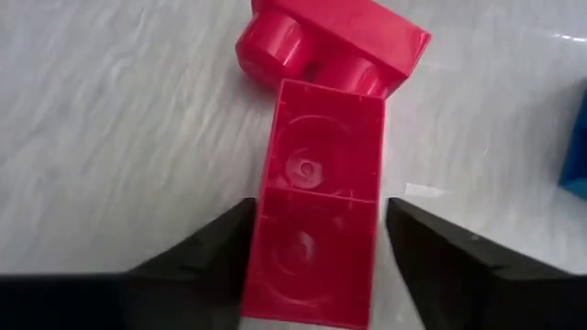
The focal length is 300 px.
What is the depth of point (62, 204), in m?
0.108
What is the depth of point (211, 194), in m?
0.114
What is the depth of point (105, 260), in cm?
10.4
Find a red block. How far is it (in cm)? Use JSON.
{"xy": [313, 247], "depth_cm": 7.9}
